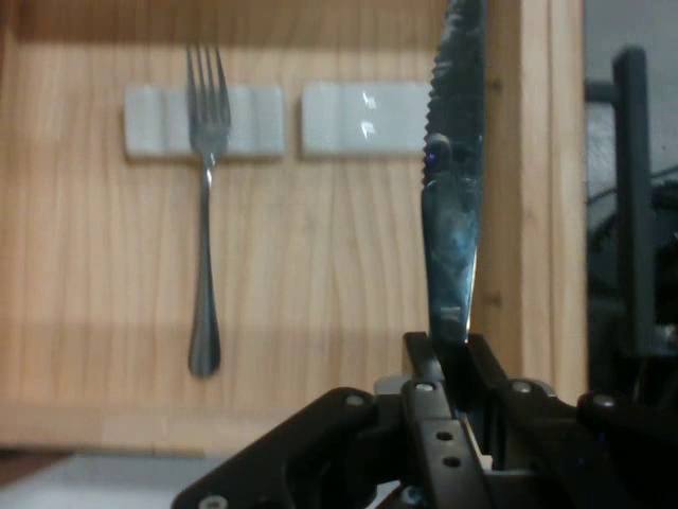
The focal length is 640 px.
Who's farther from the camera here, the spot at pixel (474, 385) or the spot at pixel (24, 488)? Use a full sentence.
Of the spot at pixel (474, 385) and the spot at pixel (24, 488), the one with the larger depth is the spot at pixel (24, 488).

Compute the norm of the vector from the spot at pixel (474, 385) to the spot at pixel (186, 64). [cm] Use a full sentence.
Between the spot at pixel (474, 385) and the spot at pixel (186, 64), the distance is 36.2 cm.

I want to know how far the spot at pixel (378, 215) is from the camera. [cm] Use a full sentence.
The estimated depth of the spot at pixel (378, 215) from the camera is 43.3 cm.

